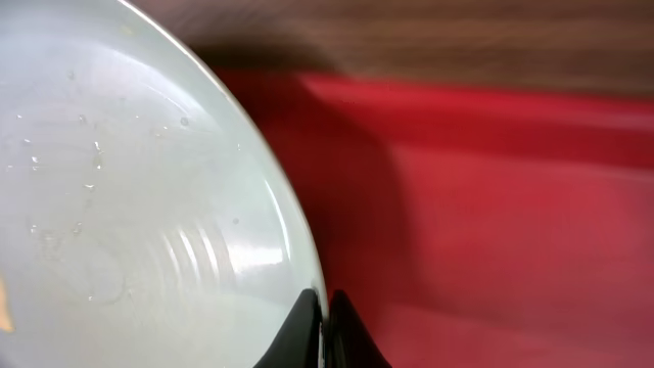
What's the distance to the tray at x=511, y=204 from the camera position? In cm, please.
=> Approximately 9.1 cm.
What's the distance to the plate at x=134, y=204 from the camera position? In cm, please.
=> Approximately 11.8 cm.
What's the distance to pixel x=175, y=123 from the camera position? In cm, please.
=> Approximately 10.7 cm.
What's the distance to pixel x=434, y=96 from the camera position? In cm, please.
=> Approximately 9.2 cm.
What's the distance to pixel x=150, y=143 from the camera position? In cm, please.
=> Approximately 11.1 cm.
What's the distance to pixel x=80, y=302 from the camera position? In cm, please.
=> Approximately 12.9 cm.
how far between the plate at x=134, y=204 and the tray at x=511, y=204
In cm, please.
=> That's roughly 12.3 cm.
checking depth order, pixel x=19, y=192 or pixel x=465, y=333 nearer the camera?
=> Pixel x=465, y=333 is closer to the camera.
